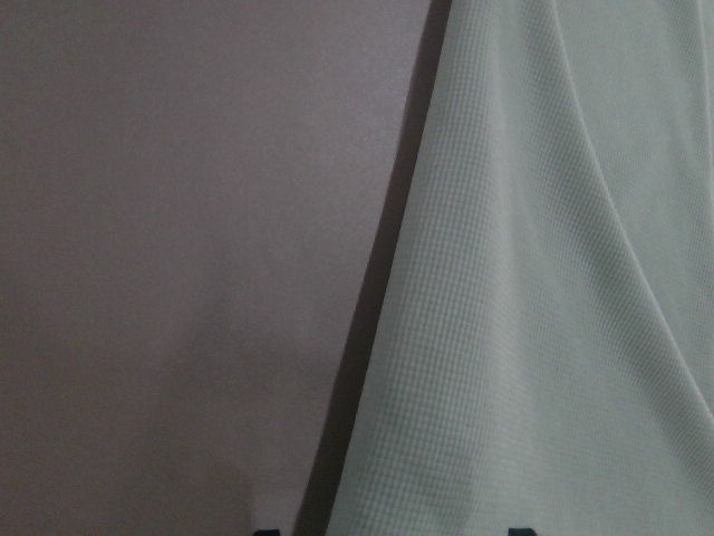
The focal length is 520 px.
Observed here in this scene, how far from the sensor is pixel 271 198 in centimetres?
16.7

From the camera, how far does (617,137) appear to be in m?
0.26

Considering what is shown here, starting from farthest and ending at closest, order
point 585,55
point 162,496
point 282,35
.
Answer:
point 585,55 > point 282,35 > point 162,496

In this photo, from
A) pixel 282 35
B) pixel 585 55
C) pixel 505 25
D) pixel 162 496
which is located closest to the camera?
pixel 162 496

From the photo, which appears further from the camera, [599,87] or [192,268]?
[599,87]

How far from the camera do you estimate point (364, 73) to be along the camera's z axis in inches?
7.54

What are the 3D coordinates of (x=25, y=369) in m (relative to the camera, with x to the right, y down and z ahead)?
(-0.083, 0.025, 0.130)

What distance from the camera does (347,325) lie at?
17.4cm

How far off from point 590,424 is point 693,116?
19.4cm

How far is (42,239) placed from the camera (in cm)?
13.5

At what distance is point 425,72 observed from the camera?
20.6 cm

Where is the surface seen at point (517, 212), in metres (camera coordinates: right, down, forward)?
(0.067, -0.024, 0.217)

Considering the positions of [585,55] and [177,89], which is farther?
[585,55]

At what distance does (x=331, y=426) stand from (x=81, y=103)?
0.395 ft

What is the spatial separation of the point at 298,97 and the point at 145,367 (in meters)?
0.10

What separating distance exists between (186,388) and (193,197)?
0.06 m

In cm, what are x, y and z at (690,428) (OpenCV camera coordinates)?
(16.6, 7.9, 25.9)

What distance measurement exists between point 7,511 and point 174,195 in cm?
9.0

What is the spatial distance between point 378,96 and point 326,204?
0.05m

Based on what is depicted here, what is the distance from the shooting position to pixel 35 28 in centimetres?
14.0

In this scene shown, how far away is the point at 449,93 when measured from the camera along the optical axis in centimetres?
20.0

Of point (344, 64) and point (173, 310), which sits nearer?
point (173, 310)

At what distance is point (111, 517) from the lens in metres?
0.13
